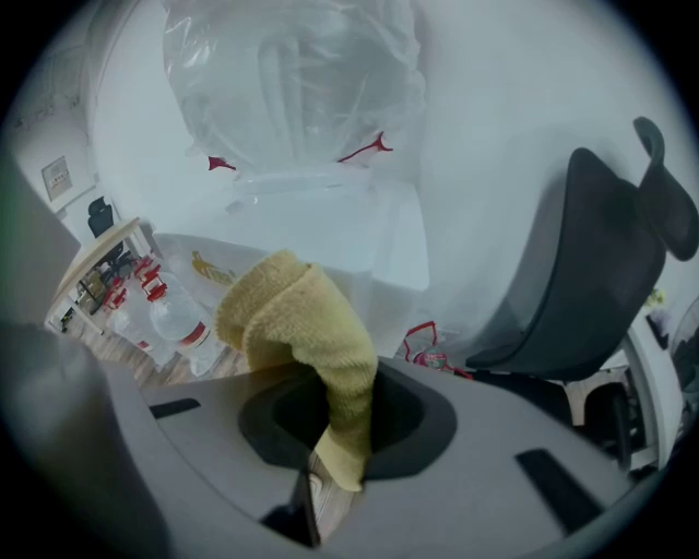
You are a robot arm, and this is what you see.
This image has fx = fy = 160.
Estimate how far from the lens the spot at column 490, row 215 is. Answer in centimeters.
=> 27
From the camera's point of view, is the spot at column 436, row 286 or the yellow cloth at column 301, row 318 farther away?
=> spot at column 436, row 286
Now find how far the spot at column 318, row 319 is from the spot at column 379, row 383. Answer in centimeters.
=> 5
